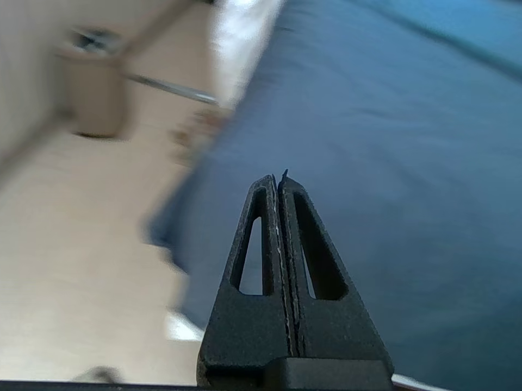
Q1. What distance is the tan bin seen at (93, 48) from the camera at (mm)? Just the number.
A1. 875

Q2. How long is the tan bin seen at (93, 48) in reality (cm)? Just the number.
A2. 28.8

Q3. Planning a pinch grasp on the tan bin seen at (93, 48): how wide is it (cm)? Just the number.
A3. 14.2

